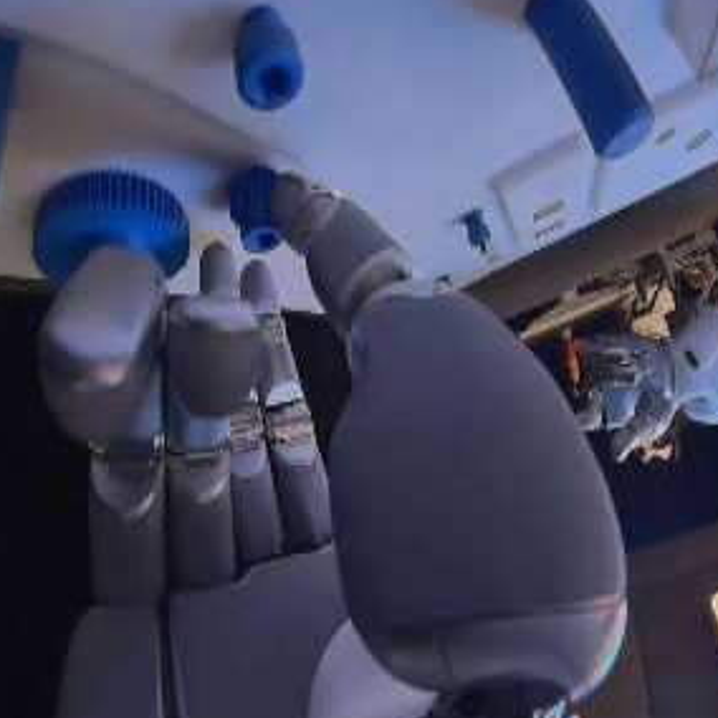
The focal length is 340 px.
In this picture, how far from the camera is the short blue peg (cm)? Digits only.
5.0
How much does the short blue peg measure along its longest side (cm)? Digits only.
1.8
